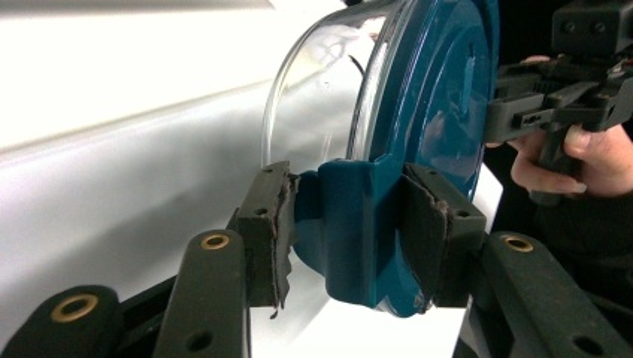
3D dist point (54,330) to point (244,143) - 203 millimeters
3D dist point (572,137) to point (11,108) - 323 millimeters
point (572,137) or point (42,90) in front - Point (42,90)
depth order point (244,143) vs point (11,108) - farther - Point (244,143)
